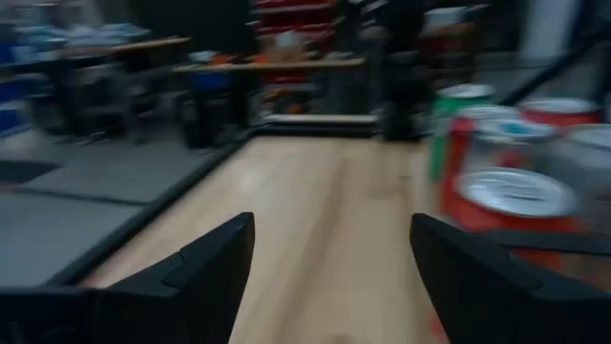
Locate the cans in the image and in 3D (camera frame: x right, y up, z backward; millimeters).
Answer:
(512, 200), at (110, -14, -165)

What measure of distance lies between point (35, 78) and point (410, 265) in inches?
162.69

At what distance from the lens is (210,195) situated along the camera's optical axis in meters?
0.54

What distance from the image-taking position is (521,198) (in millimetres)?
166

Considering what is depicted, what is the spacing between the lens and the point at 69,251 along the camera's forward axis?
1733 mm

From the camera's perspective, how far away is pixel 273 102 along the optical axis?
2.35m

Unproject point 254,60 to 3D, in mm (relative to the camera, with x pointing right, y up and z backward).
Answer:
(-501, 1075, -2905)

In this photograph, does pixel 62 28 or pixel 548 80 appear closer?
pixel 548 80

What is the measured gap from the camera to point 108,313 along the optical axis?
0.04 meters

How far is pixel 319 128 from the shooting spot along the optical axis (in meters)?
0.77

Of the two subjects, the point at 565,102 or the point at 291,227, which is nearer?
the point at 565,102

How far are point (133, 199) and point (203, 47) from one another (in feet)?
5.87

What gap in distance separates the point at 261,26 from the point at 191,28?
740 mm

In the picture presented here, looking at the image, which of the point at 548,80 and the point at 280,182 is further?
the point at 548,80

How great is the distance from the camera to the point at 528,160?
0.22 m

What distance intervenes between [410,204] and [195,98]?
277.2 cm

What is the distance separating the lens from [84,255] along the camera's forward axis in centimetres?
38.2

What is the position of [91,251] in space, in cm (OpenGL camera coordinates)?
(-27.5, -9.8, -38.9)
